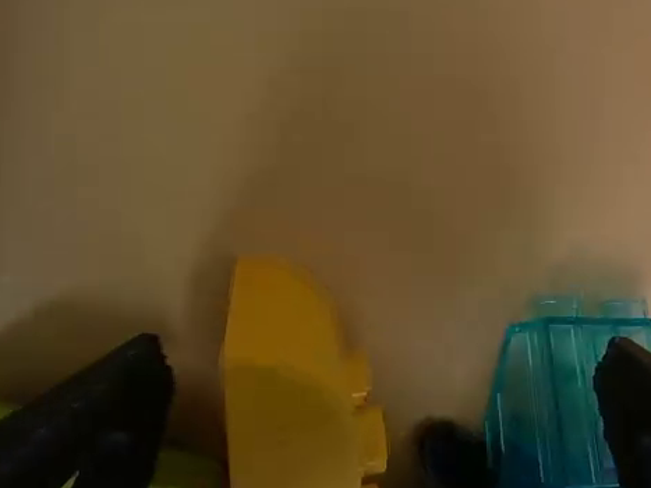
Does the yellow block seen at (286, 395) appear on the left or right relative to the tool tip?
left
